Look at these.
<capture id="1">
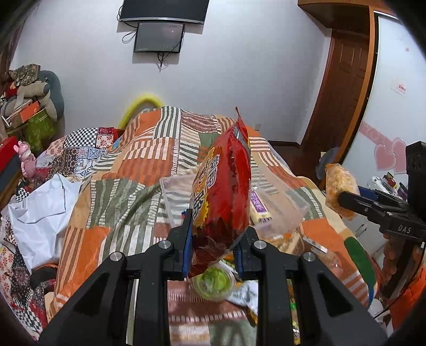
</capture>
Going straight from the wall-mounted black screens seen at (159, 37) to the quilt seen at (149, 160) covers 116.7 cm.
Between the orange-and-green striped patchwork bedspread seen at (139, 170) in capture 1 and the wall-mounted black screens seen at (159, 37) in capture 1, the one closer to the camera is the orange-and-green striped patchwork bedspread.
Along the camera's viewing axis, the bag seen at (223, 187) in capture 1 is 7.9 cm out.
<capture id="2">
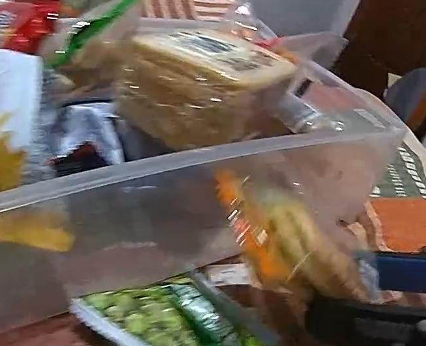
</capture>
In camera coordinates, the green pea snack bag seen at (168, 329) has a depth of 13.1 cm.
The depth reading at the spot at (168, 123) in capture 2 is 15.6 cm.
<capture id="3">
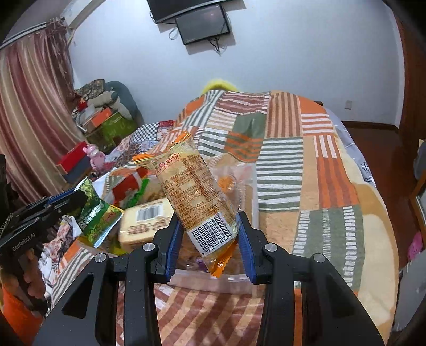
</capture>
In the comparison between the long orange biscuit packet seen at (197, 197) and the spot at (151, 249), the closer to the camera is the spot at (151, 249).
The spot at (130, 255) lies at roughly 7.0 cm from the camera.
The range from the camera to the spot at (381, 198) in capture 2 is 29.0 cm.
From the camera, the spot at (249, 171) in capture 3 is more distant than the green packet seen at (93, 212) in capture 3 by 6.4 cm.
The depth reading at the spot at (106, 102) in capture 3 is 133.5 cm.
